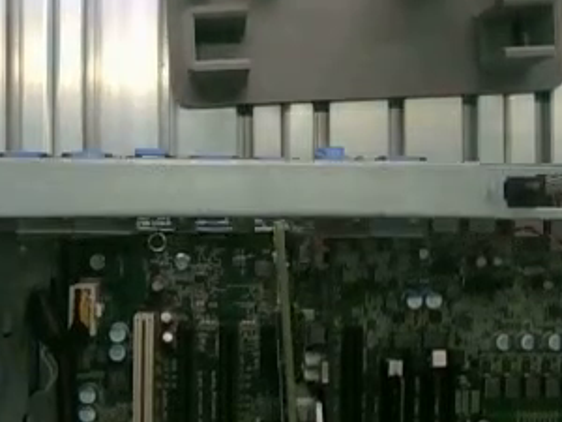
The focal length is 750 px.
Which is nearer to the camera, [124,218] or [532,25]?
[124,218]

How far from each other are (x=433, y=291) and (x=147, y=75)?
0.596 ft

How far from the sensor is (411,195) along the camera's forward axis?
0.724 ft

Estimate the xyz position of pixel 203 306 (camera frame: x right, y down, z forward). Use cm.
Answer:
(-3.8, 4.7, 36.5)

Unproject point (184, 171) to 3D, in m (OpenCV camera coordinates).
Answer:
(-0.028, -0.011, 0.215)

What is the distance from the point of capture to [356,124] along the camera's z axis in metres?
0.392

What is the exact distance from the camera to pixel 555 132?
40.1cm

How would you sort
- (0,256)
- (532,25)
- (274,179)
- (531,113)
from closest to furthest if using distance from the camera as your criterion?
(274,179), (0,256), (532,25), (531,113)

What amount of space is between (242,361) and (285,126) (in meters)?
0.122

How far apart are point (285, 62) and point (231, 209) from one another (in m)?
0.185

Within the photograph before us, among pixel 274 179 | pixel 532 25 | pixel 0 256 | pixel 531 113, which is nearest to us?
pixel 274 179

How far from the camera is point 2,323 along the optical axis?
265mm

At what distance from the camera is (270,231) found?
368mm

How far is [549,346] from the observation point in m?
0.371

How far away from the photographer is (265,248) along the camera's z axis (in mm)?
368

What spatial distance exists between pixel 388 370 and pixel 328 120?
0.131 meters

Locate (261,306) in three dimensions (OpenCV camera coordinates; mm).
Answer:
(-10, 47, 367)

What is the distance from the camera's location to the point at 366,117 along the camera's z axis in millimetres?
392

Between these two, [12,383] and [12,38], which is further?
[12,38]

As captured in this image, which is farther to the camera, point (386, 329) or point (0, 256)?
point (386, 329)

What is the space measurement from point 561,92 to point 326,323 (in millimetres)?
176

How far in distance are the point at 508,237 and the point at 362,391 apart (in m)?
0.106

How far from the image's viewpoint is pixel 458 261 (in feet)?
1.229
